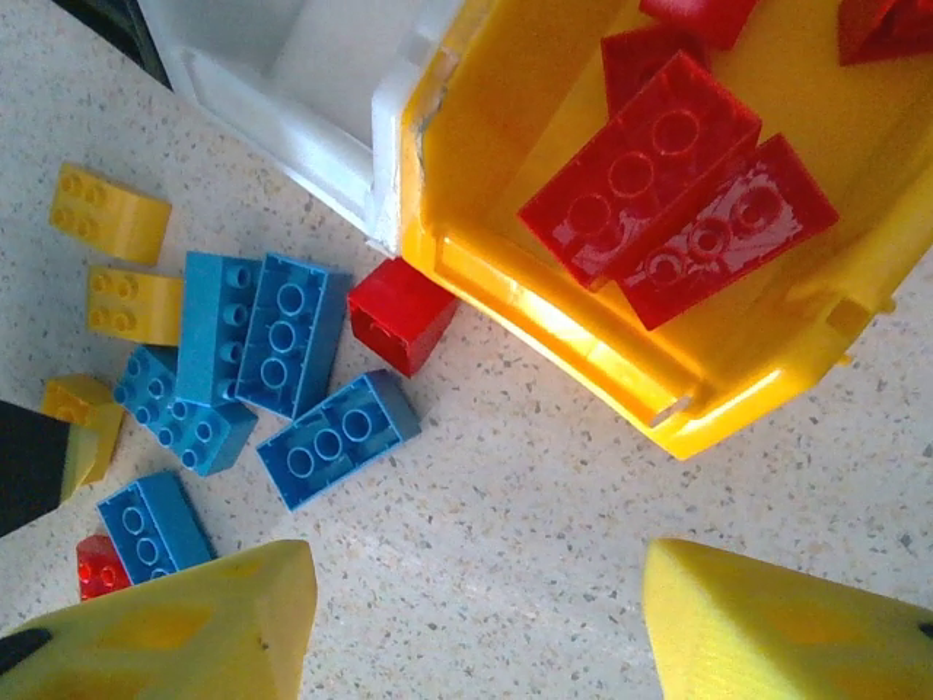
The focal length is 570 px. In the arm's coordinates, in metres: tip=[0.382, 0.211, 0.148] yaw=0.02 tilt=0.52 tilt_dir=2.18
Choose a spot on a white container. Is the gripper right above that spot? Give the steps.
White container: at (277, 64)
Spot straight below the gripper: (580, 432)
Offset right in the picture ≈ -0.126 m
Offset up in the picture ≈ 0.156 m
Picture right, in the arm's axes = (cos(yaw), sin(yaw)) = (cos(0.02), sin(0.02)) = (1.000, 0.020)
Picture up, in the arm's axes = (-sin(yaw), cos(yaw)) = (-0.020, 1.000)
Move = offset right * picture right + offset up * picture up = -0.126 * (1.000, 0.020) + 0.156 * (-0.020, 1.000) = (-0.129, 0.153) m
Goal = tip + move = (0.382, 0.211) + (-0.129, 0.153) = (0.253, 0.364) m
Distance to move = sqrt((-0.129)^2 + 0.153^2) = 0.200 m
Lined up (within 0.02 m)? 0.200 >= 0.02, so no
